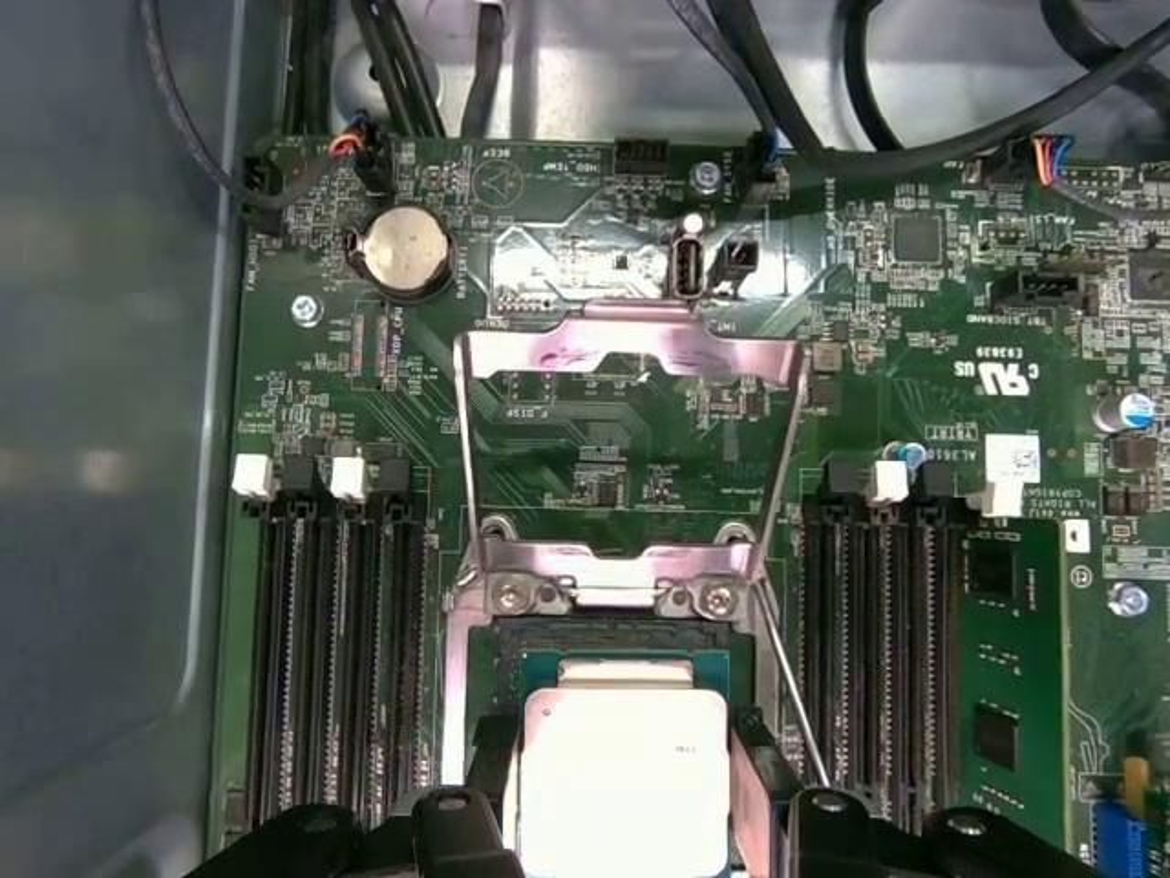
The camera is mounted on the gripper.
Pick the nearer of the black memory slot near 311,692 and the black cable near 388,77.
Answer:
The black memory slot.
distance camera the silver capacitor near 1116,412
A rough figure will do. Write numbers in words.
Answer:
Seventeen centimetres.
